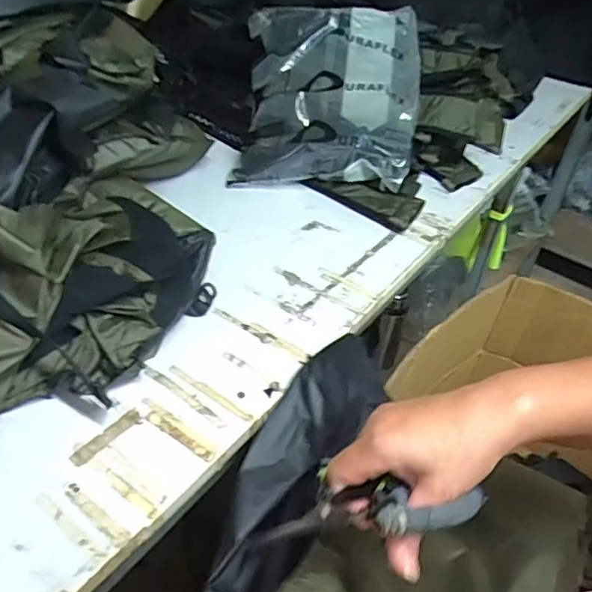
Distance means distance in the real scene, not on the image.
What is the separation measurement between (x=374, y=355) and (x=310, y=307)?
27.27 inches

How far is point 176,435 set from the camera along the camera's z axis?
0.490m

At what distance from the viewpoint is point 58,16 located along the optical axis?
588 millimetres

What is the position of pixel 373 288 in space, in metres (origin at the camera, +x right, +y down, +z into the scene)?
(0.091, -0.009, 0.664)

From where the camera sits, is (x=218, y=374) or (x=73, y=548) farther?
(x=218, y=374)

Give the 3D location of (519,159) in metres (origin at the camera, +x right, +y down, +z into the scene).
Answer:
(0.385, -0.235, 0.966)

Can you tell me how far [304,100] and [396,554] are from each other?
2.238 feet

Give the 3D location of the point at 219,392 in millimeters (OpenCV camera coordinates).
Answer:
(-71, 90, 529)

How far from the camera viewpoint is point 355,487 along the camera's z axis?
0.369m

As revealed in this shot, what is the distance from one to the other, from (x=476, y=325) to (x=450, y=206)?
41.8 cm

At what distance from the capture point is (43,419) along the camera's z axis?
490 mm

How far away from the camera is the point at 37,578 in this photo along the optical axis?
1.293 feet

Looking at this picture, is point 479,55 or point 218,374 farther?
point 479,55

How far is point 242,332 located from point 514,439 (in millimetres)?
310

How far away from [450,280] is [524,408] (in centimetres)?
95.5

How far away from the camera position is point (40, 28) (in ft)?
1.891

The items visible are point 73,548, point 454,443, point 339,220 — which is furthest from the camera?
point 339,220

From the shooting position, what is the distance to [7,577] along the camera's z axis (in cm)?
39.3

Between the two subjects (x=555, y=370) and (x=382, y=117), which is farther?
(x=382, y=117)

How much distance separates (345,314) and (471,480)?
29.4 cm

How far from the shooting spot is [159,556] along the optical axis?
0.565 metres

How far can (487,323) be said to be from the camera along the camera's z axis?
1162 mm

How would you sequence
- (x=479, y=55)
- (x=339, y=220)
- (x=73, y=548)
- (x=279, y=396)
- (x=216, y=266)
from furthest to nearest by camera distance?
(x=479, y=55) > (x=339, y=220) > (x=216, y=266) > (x=279, y=396) > (x=73, y=548)
